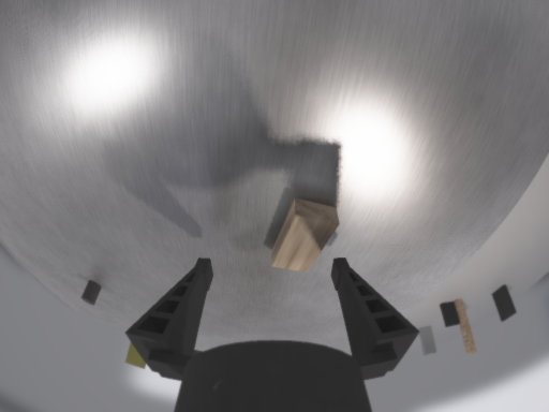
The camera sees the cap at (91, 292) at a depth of 0.248 meters.
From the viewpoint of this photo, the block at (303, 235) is 0.134 meters away.
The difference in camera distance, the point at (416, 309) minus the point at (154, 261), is 1.747 meters.
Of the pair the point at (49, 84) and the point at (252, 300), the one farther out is the point at (252, 300).
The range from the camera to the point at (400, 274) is 0.190 meters.
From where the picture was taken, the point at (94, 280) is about 0.256 meters away.
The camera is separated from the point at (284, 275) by 0.193 meters.
